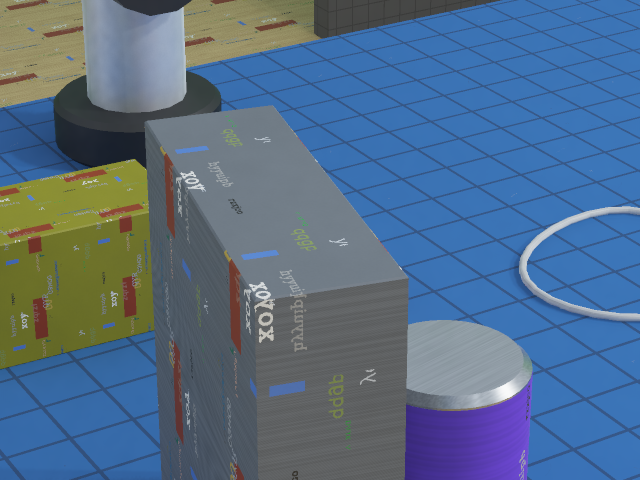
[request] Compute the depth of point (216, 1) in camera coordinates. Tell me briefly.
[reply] Measured from the camera, point (216, 1) is 406.2 centimetres away.
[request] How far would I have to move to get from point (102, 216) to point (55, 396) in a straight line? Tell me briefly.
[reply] The distance of point (102, 216) from point (55, 396) is about 10.2 centimetres.
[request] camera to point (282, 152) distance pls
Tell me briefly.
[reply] The range from the camera to point (282, 152) is 80.2 centimetres.
